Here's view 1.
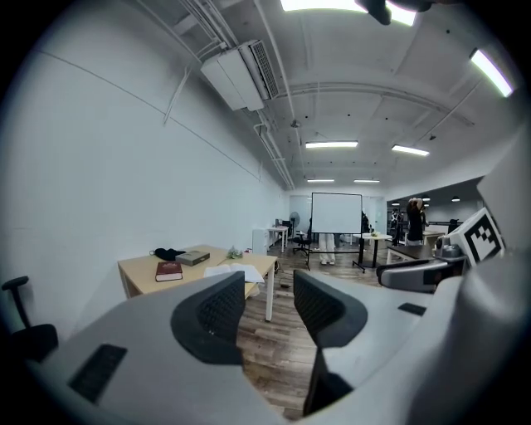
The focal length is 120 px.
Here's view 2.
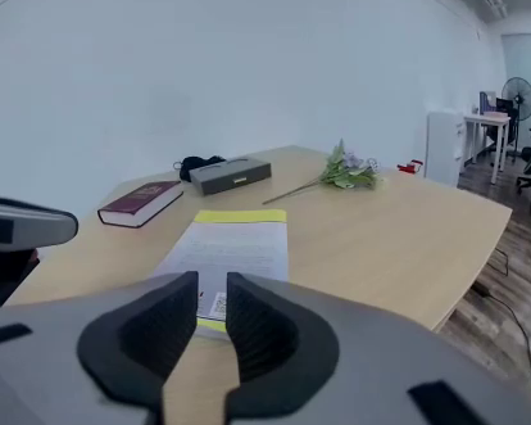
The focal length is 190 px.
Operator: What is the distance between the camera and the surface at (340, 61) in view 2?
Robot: 3.4 feet
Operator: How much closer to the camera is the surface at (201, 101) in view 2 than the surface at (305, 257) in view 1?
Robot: 8.9 feet
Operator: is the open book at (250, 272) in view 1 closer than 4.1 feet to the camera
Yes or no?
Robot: yes
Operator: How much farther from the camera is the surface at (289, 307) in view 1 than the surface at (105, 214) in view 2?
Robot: 3.1 feet
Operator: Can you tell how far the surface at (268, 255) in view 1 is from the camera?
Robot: 12.1 feet
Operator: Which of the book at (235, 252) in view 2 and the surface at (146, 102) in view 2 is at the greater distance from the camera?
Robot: the surface at (146, 102) in view 2
